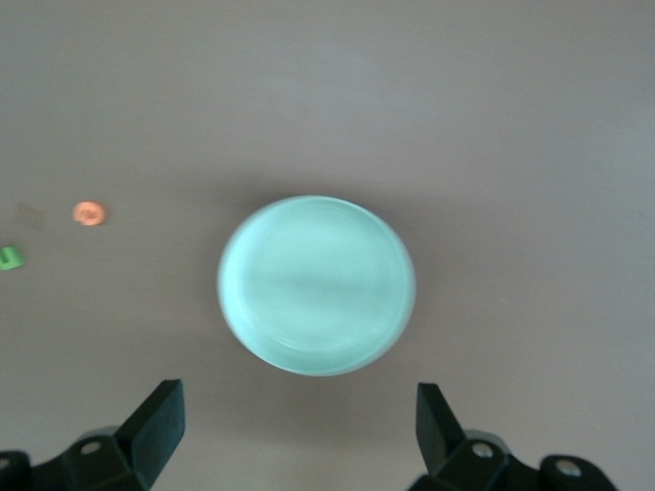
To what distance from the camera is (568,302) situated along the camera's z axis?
0.438 m

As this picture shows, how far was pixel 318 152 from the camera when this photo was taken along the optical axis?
0.401 m

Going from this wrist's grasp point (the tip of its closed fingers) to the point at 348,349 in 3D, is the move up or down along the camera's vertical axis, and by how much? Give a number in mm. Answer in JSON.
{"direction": "down", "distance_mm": 54}

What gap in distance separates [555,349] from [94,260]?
528 mm

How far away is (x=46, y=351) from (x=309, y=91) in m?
0.423

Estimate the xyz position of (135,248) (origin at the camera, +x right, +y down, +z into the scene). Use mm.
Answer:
(-211, 1, 428)

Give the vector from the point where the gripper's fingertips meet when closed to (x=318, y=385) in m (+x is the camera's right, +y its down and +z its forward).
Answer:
(-0.003, 0.103, 0.303)

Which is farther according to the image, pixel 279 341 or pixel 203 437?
pixel 203 437

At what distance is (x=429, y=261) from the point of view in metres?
0.428

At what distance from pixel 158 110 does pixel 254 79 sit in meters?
0.102

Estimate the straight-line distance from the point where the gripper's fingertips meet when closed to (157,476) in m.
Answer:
0.060

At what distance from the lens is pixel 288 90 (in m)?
0.386

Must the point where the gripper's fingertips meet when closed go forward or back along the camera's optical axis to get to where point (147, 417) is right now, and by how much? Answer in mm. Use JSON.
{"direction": "back", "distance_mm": 43}

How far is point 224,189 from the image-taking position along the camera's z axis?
1.350 ft

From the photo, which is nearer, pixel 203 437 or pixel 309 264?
pixel 309 264

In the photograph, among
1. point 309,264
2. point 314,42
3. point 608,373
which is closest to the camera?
point 314,42

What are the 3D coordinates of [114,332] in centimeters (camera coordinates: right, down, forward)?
(-24.9, 9.9, 45.4)

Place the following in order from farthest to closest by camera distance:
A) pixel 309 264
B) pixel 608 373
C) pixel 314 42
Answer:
pixel 608 373 → pixel 309 264 → pixel 314 42

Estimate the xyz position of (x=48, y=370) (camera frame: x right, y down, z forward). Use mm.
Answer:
(-335, 147, 467)

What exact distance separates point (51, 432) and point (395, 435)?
16.77 inches

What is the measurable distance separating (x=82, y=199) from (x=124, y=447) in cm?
38.0

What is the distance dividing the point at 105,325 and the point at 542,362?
0.506m

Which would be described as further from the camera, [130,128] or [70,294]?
[70,294]

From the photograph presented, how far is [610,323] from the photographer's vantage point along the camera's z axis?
0.444m

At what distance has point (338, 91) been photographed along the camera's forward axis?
386 mm

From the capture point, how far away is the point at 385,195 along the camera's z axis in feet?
1.349

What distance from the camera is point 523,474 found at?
10.1 centimetres
